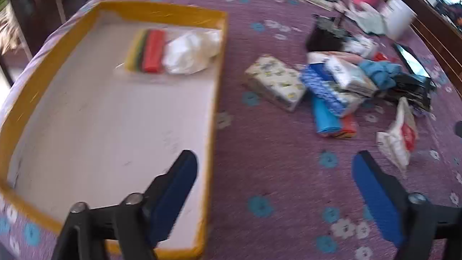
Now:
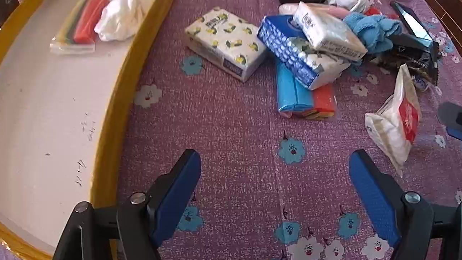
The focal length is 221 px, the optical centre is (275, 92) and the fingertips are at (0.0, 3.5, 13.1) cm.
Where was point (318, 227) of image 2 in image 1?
[351, 211]
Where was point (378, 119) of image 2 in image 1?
[386, 136]
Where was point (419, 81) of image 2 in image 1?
[415, 109]
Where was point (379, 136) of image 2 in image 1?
[388, 147]
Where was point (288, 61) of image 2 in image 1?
[324, 97]
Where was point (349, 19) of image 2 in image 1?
[363, 65]
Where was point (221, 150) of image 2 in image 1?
[280, 159]
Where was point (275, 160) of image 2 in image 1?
[318, 166]
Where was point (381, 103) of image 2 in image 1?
[386, 127]
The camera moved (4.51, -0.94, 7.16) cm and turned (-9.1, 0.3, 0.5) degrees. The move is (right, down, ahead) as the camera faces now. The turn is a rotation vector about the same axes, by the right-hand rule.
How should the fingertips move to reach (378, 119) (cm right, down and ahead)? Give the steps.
Match in image 1: (386, 136)
Lens distortion: too large to triangulate
Estimated depth ≈ 16.1 cm
Right of the camera ≈ 8.2 cm
Down from the camera ≈ 2.2 cm
Offset = (right, down, depth) - fingertips = (8.2, 2.2, 16.1) - (0.0, 3.5, 13.1) = (8.2, -1.3, 3.0) cm
Would the fingertips close on that exact spot? no
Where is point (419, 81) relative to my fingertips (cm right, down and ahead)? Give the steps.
Match in image 1: (415, 109)
Lens distortion: too large to triangulate
Estimated depth ≈ 25.9 cm
Right of the camera ≈ 19.9 cm
Down from the camera ≈ -1.5 cm
Offset = (right, down, depth) - fingertips = (19.9, -1.5, 25.9) - (0.0, 3.5, 13.1) = (19.9, -5.0, 12.8) cm
Would the fingertips close on that exact spot? no
